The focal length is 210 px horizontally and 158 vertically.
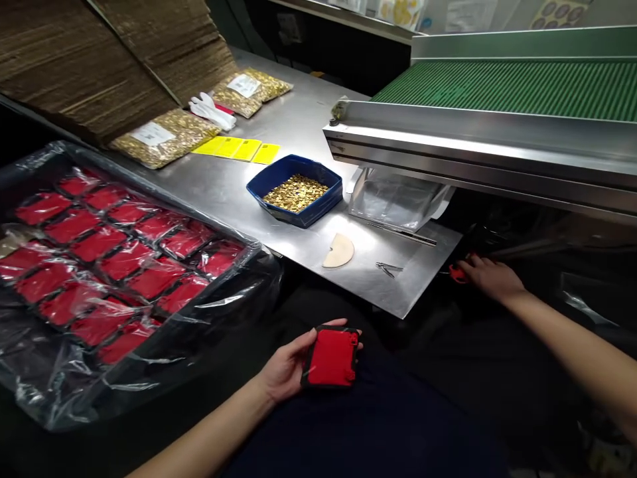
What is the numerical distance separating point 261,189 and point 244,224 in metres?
0.112

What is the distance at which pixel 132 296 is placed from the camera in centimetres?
45.5

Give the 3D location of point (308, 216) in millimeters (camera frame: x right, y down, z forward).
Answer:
(-19, -62, 444)

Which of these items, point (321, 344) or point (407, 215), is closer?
point (321, 344)

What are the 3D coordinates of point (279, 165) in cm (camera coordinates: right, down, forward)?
(-8.3, -21.3, 48.2)

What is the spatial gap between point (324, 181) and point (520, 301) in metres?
0.515

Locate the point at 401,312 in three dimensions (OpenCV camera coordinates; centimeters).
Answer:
(16.3, 19.0, 39.3)

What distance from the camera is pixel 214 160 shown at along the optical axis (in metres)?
0.597

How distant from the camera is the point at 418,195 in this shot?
1.559 ft

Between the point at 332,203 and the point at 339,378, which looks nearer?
the point at 339,378

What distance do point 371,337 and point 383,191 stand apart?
429 millimetres

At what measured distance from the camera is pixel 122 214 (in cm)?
51.1

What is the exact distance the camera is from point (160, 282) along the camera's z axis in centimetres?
44.5

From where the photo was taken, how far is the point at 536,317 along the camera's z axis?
290 mm

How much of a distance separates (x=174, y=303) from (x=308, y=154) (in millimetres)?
529

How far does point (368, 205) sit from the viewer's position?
47.9 centimetres

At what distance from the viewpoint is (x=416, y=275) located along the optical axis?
1.354ft

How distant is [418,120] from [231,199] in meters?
0.448

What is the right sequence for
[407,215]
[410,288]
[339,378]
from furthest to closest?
[407,215], [410,288], [339,378]

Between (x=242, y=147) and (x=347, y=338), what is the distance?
64.4 centimetres

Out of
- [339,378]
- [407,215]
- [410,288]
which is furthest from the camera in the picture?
[407,215]

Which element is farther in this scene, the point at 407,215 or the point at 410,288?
the point at 407,215

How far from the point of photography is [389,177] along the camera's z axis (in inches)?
19.64
